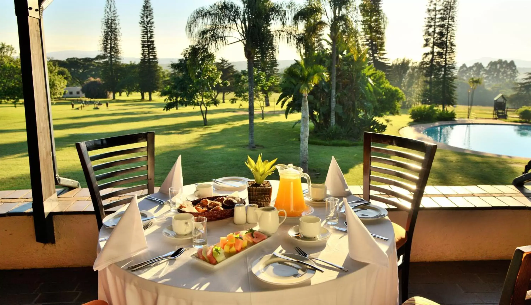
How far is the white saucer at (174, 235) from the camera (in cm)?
109.0
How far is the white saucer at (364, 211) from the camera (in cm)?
130.0
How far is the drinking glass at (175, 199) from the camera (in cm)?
132.0
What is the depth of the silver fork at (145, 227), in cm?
118.9
